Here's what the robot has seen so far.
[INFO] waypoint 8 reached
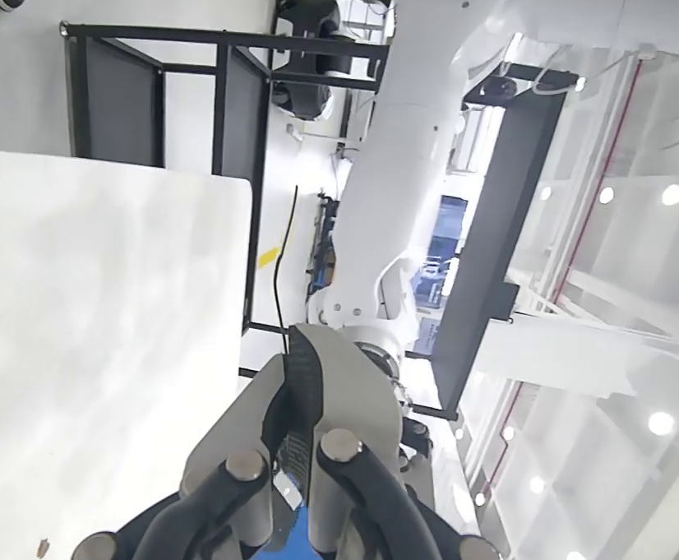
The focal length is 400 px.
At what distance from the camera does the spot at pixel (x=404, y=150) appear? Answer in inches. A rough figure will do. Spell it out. Fourteen inches.
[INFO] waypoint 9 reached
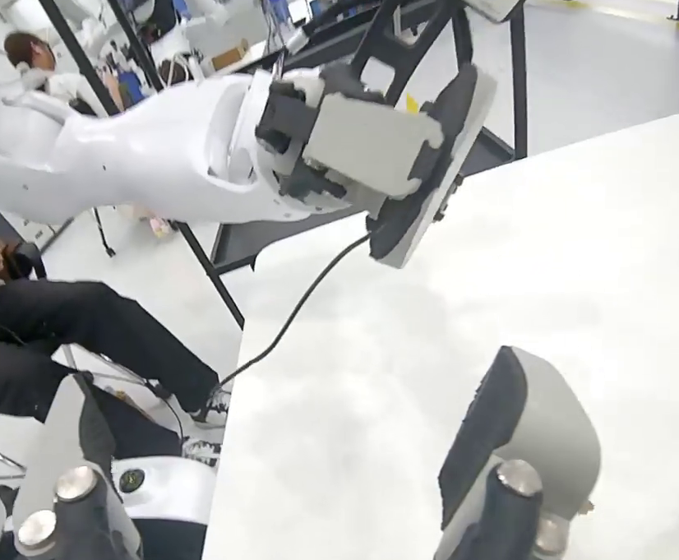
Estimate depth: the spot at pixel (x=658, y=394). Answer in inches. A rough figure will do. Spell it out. Ten inches.
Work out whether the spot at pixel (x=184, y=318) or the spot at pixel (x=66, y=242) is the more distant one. The spot at pixel (x=66, y=242).
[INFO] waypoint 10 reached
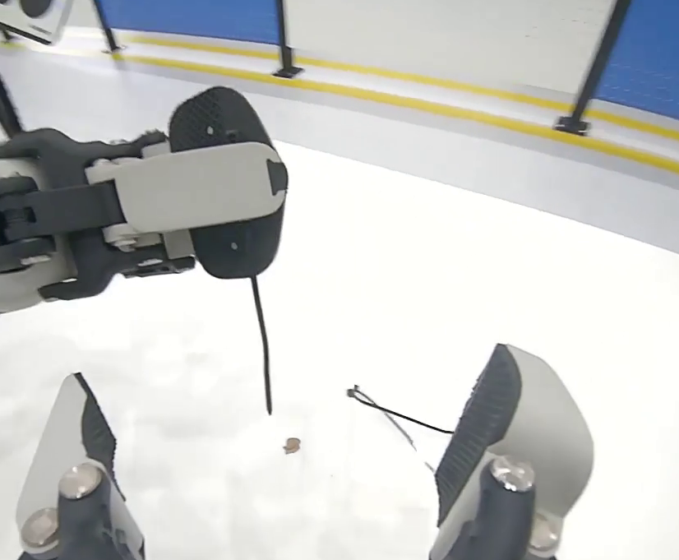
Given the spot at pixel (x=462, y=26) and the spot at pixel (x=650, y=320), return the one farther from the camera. The spot at pixel (x=462, y=26).
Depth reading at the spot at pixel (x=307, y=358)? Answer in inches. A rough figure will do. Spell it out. Twelve inches.
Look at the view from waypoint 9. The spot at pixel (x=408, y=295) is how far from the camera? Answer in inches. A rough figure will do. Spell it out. Fifteen inches.
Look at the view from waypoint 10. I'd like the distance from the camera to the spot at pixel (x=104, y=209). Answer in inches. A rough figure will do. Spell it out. Five inches.
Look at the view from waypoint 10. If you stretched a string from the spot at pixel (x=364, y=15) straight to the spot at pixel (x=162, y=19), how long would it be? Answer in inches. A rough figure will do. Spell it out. Forty-seven inches.
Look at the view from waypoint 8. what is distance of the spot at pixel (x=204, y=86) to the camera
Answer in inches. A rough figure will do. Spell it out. Fifty-one inches.
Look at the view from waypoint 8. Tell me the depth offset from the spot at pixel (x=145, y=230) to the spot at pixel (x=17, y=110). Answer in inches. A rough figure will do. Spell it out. Fifteen inches.
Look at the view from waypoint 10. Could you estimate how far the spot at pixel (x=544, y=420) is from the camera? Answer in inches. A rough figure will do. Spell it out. Three inches.
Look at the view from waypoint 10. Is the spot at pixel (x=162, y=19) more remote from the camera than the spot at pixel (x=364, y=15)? Yes.
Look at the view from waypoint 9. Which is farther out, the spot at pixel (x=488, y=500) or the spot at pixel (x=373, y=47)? The spot at pixel (x=373, y=47).
